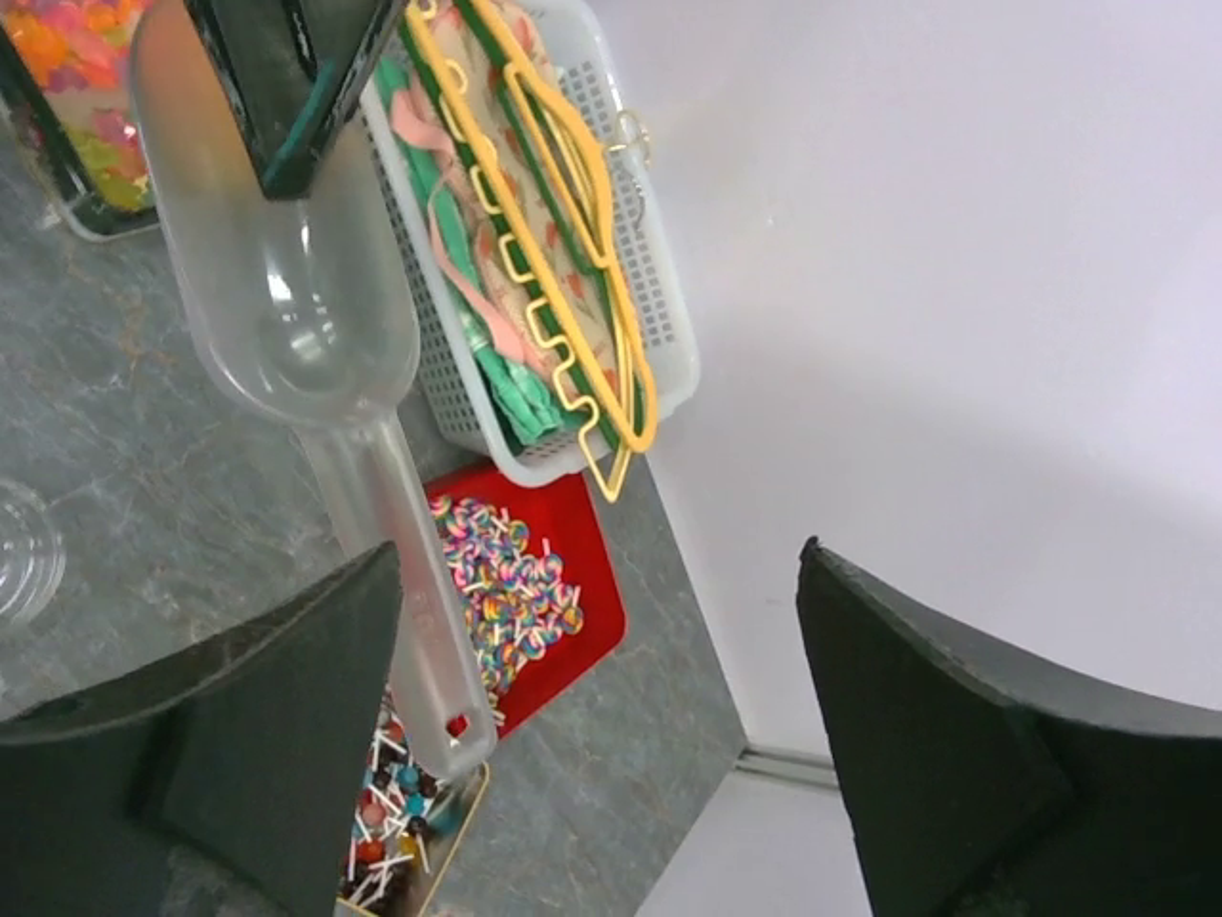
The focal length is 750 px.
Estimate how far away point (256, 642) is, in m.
0.096
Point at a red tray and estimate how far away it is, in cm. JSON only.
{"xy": [558, 511], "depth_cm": 65.1}
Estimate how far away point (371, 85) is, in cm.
44.8
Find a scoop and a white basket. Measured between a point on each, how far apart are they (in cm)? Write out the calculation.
Scoop: pixel (294, 285), depth ≈ 21.5 cm
White basket: pixel (451, 381), depth ≈ 52.3 cm
Offset across the image ≈ 1.9 cm
Depth offset = 52.3 − 21.5 = 30.8 cm
Distance = √(offset across the image² + depth offset²) = √(1.9² + 30.8²) = 30.9 cm
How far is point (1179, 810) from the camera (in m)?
0.052
